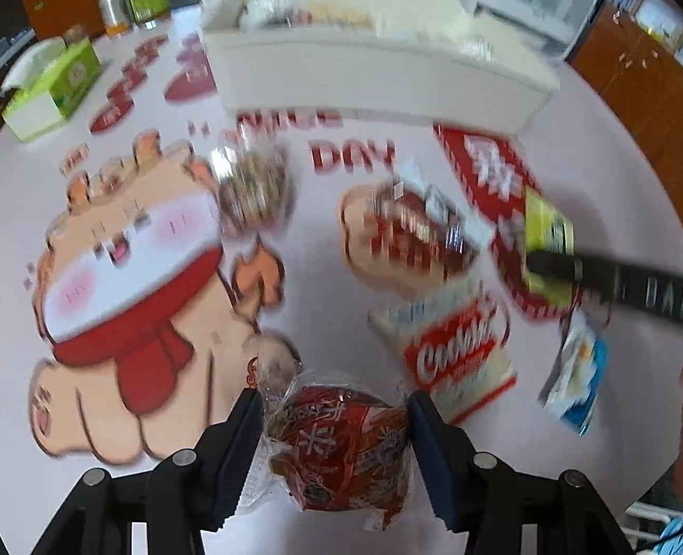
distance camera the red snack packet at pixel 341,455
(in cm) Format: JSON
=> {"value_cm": 8.5}
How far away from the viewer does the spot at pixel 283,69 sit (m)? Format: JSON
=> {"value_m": 0.214}
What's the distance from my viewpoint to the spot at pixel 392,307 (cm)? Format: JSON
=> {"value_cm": 19.5}
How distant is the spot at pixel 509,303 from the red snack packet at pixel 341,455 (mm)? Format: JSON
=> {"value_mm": 175}
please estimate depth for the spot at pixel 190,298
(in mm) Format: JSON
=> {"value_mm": 183}
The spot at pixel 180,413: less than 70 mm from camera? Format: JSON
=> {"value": false}
